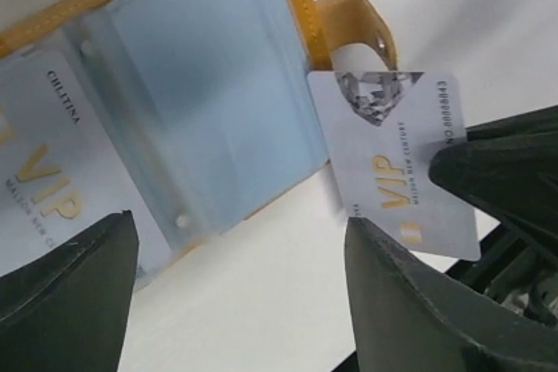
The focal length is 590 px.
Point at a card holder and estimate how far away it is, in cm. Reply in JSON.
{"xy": [131, 106], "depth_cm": 18.7}
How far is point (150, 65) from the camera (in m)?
0.19
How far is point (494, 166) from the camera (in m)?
0.18
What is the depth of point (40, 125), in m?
0.17
